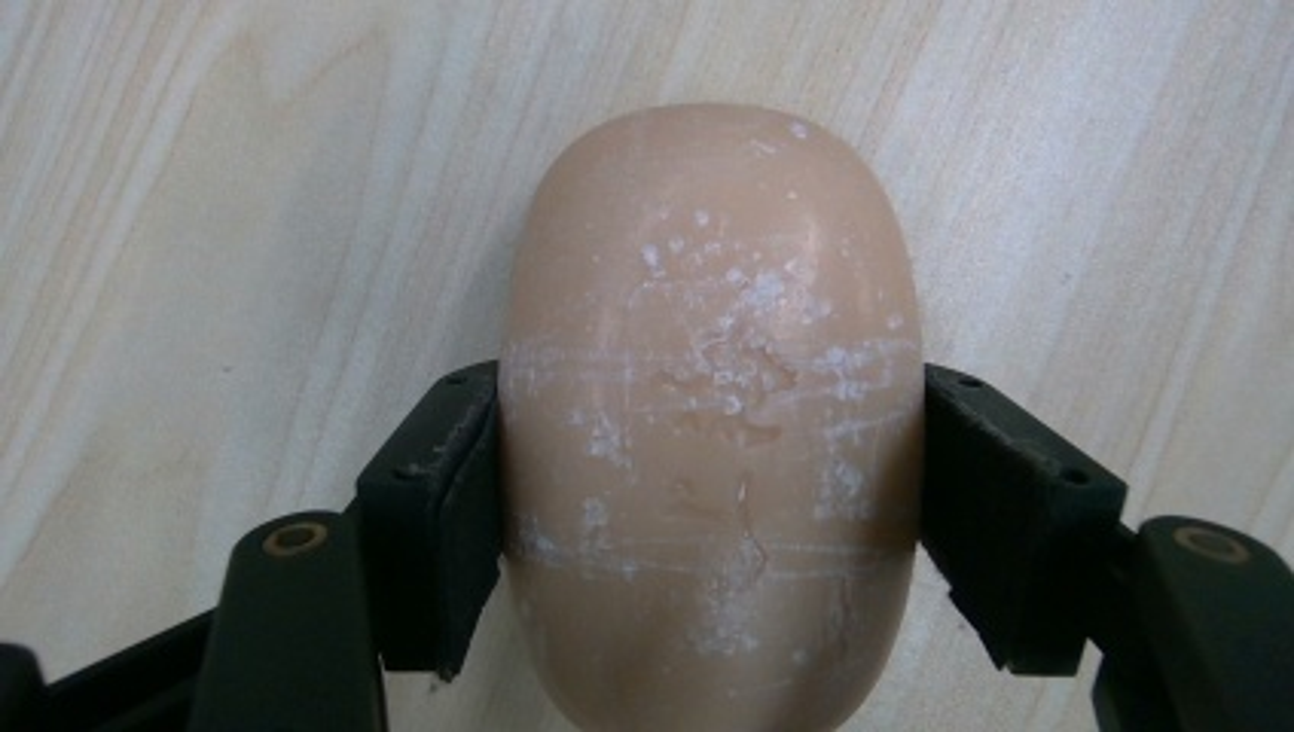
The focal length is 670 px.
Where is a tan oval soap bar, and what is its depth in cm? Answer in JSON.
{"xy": [712, 358], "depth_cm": 7.3}
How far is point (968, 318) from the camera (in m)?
0.12
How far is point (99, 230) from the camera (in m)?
0.12
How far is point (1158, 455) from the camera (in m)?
0.12
